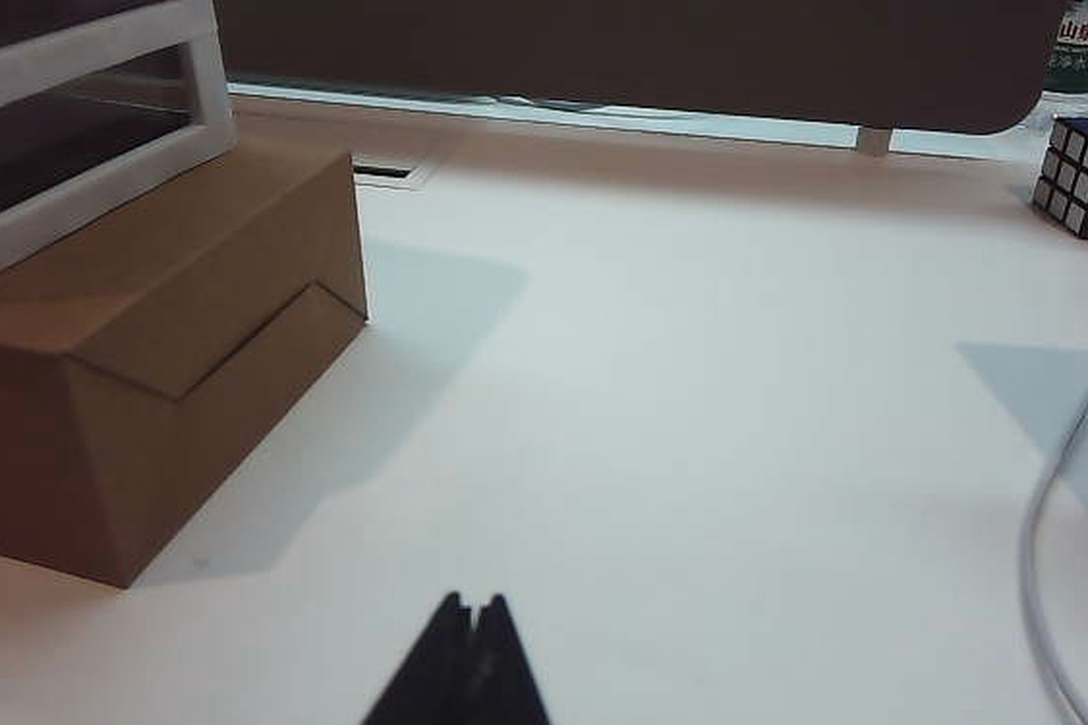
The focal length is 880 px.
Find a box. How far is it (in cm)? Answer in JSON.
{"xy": [145, 360], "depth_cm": 27.4}
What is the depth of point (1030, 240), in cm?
53.8
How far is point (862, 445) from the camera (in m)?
0.364
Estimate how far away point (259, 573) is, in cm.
29.6
